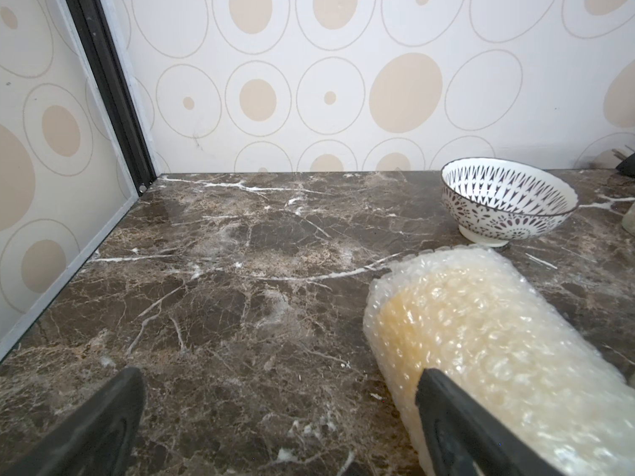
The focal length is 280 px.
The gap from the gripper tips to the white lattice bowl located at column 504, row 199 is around 0.35 meters.
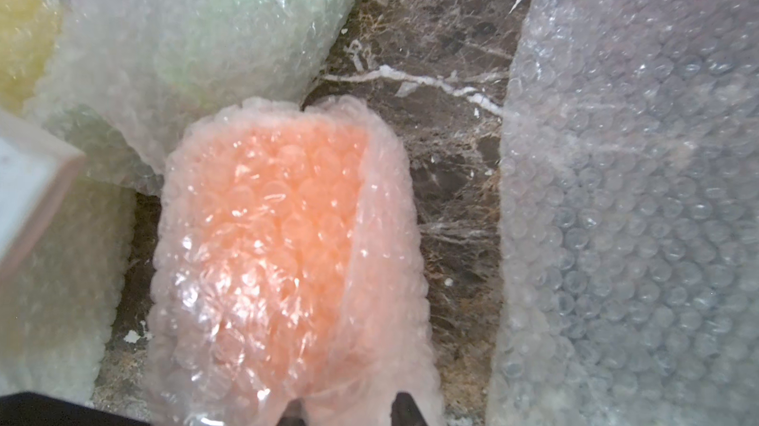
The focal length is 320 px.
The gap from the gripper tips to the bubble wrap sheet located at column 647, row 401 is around 0.14 meters.
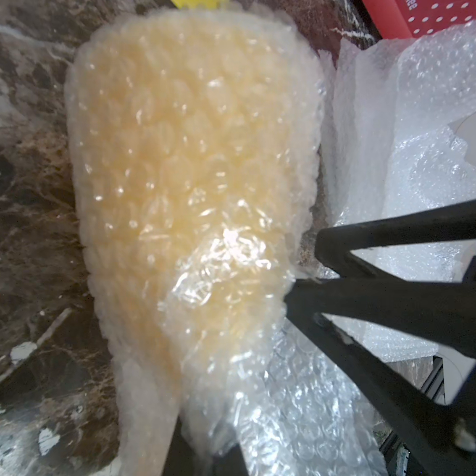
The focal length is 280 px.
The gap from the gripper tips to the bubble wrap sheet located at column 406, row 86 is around 0.28 meters.
